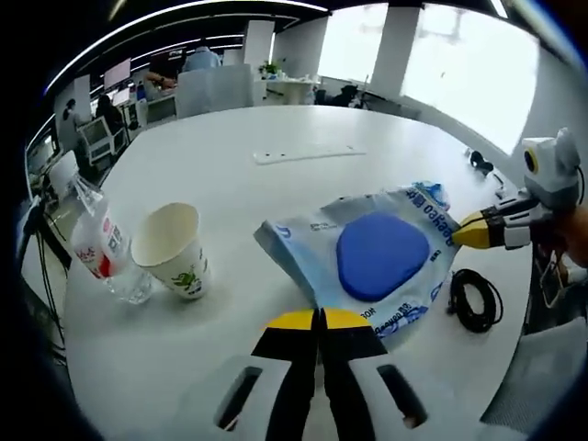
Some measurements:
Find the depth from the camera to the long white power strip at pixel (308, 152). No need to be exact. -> approx. 0.44 metres
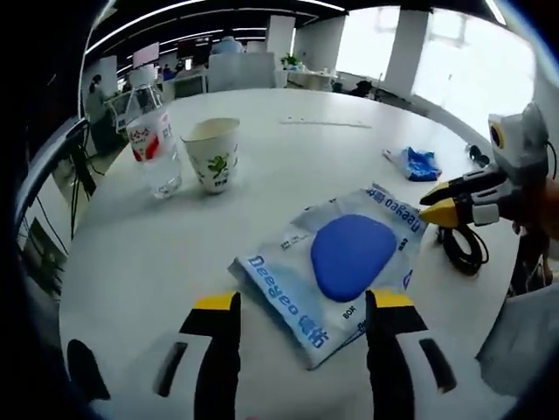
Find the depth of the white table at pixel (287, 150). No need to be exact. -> approx. 0.32 metres
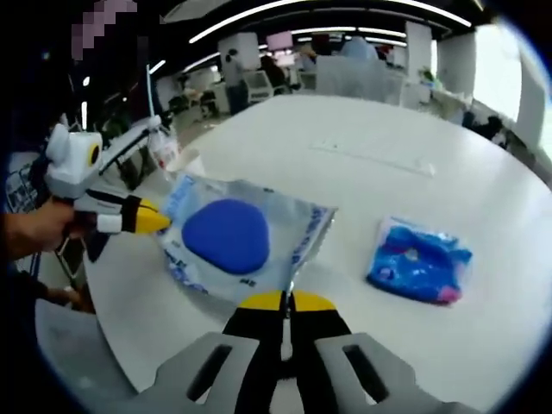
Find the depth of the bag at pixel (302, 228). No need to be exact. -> approx. 0.16 metres
